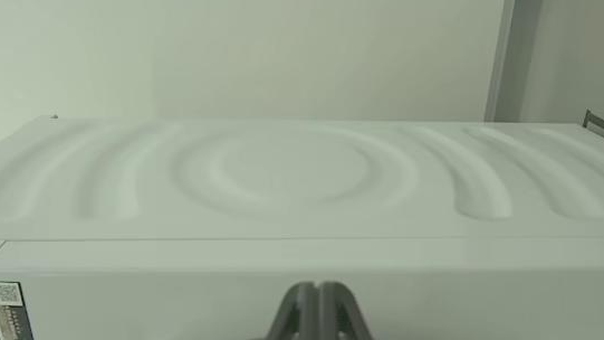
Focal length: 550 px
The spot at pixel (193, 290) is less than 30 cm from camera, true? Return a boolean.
False
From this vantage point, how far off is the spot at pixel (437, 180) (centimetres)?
62.3 cm.
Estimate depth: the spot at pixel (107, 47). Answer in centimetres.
102.3 cm.
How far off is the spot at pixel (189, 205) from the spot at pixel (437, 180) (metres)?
0.274 m.
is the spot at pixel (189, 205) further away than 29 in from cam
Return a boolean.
False
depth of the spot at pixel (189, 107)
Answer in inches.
41.6 in.
